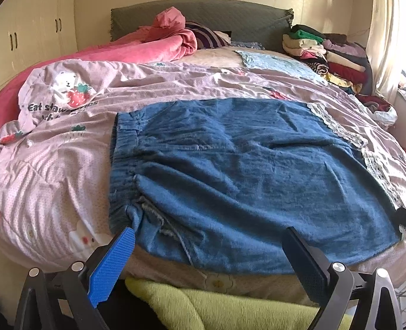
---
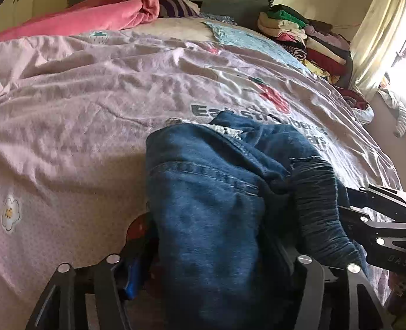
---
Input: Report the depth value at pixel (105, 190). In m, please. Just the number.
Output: 0.124
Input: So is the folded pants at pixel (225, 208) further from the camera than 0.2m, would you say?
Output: no
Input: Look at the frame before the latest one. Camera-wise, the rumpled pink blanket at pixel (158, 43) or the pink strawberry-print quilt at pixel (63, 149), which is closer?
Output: pink strawberry-print quilt
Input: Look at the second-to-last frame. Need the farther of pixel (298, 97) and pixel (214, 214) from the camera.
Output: pixel (298, 97)
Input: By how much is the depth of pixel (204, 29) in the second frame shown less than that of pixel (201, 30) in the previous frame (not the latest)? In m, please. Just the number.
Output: 0.549
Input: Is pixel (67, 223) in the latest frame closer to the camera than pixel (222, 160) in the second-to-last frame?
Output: yes
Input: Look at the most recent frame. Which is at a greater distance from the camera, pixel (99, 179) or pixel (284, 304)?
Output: pixel (99, 179)
